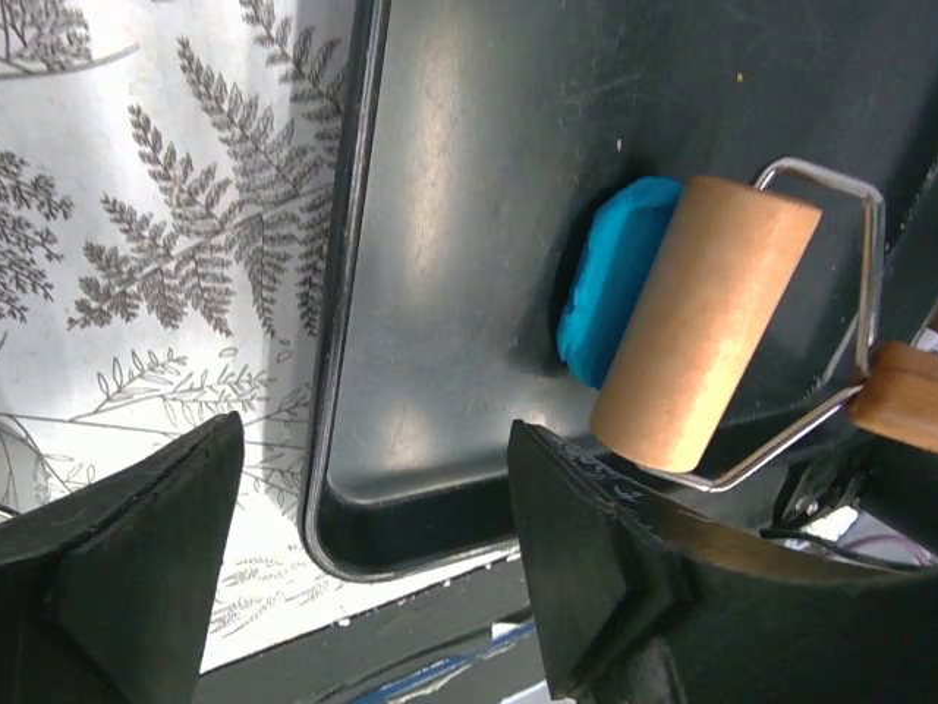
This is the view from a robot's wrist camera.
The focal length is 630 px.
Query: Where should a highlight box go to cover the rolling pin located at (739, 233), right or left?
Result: right
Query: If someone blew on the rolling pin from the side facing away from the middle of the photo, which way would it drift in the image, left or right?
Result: left
